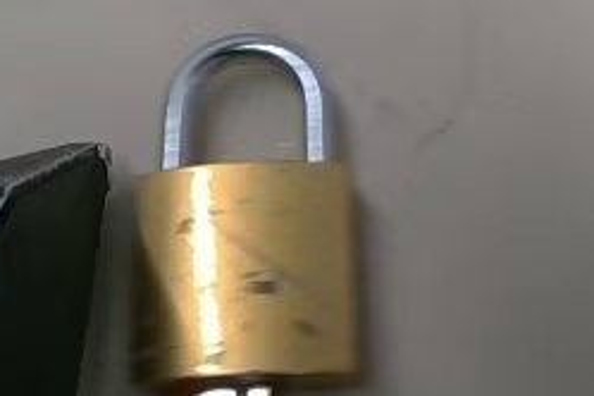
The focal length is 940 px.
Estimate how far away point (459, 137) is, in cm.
10.8
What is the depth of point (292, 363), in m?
0.089
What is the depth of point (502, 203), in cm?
10.5
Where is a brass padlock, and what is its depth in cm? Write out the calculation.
Location: (244, 239)
Endpoints: (139, 217), (351, 208)
Size in the image = √((351 − 139)² + (217 − 208)²) = 212 px
Real size ≈ 2.2 cm
Distance from the camera = focal length × real size / size in the image = 940 × 2.2 / 212 = 9.8 cm
